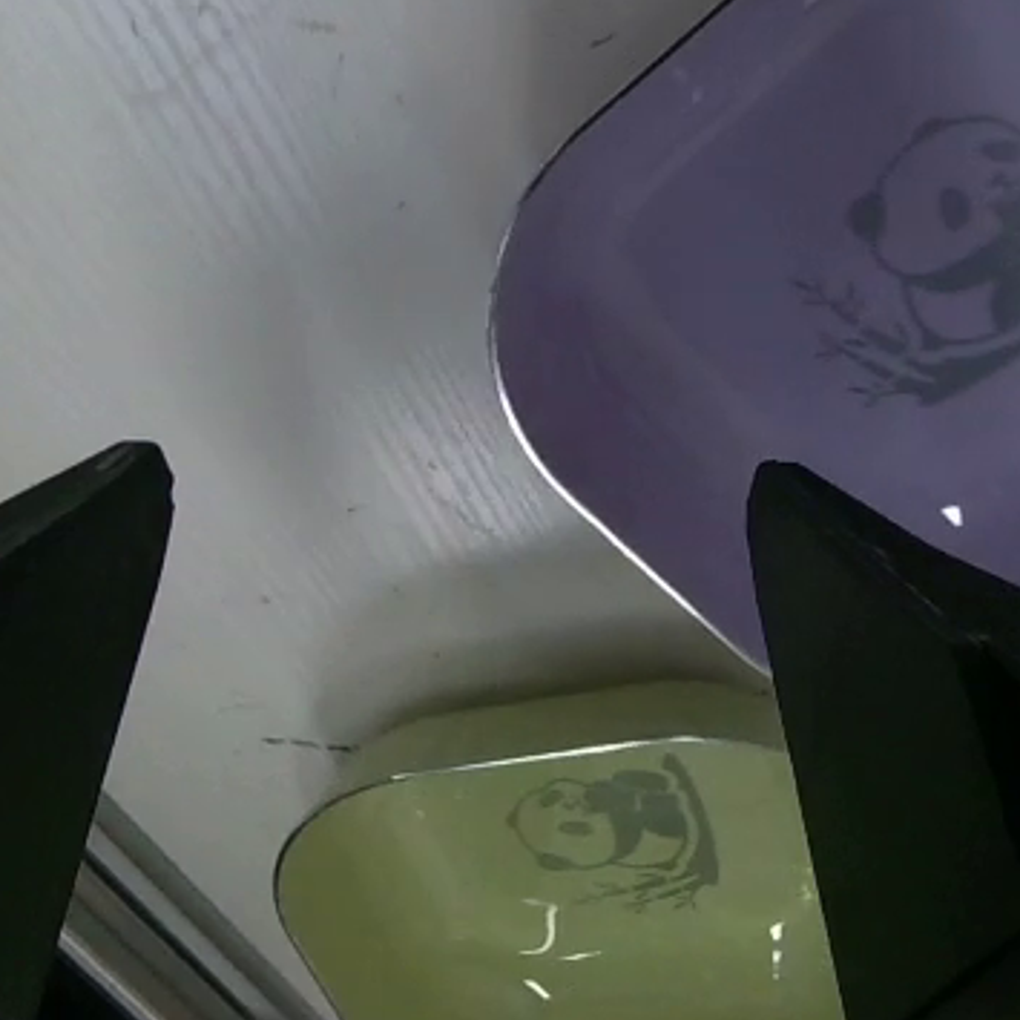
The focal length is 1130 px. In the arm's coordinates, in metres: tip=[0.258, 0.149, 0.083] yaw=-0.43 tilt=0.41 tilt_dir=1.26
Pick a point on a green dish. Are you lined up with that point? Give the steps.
Green dish: at (590, 857)
Spot straight below the gripper: (474, 342)
Gap right in the picture ≈ 0.025 m
Gap up in the picture ≈ -0.166 m
Picture right, in the arm's axes = (cos(yaw), sin(yaw)) = (cos(-0.43), sin(-0.43)) = (0.909, -0.417)
Picture up, in the arm's axes = (-sin(yaw), cos(yaw)) = (0.417, 0.909)
Move = gap right · picture right + gap up · picture up = 0.025 · (0.909, -0.417) + (-0.166) · (0.417, 0.909) = (-0.046, -0.161) m
Target = tip + move = (0.258, 0.149) + (-0.046, -0.161) = (0.212, -0.012) m
Distance to move = √((-0.046)² + (-0.161)²) = 0.167 m
Lined up (within 0.02 m)? 0.167 ≥ 0.02, so no
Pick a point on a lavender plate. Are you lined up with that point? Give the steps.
Lavender plate: at (1004, 222)
Spot straight below the gripper: (474, 342)
Gap right in the picture ≈ 0.091 m
Gap up in the picture ≈ 0.013 m
Picture right, in the arm's axes = (cos(yaw), sin(yaw)) = (cos(-0.43), sin(-0.43)) = (0.909, -0.417)
Picture up, in the arm's axes = (-sin(yaw), cos(yaw)) = (0.417, 0.909)
Move = gap right · picture right + gap up · picture up = 0.091 · (0.909, -0.417) + 0.013 · (0.417, 0.909) = (0.088, -0.026) m
Target = tip + move = (0.258, 0.149) + (0.088, -0.026) = (0.346, 0.123) m
Distance to move = √(0.088² + (-0.026)²) = 0.092 m
Lined up (within 0.02 m)? 0.092 ≥ 0.02, so no
